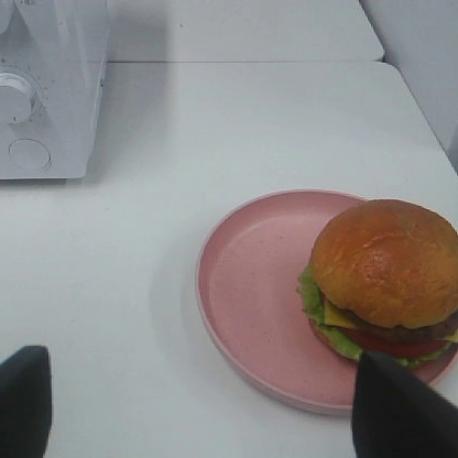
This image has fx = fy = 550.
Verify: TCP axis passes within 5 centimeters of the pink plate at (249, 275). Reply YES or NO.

NO.

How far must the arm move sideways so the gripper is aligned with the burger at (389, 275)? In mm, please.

115 millimeters to the right.

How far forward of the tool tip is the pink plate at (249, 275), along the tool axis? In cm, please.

31.6 centimeters.

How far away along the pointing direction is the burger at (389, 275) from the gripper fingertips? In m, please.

0.205 meters.

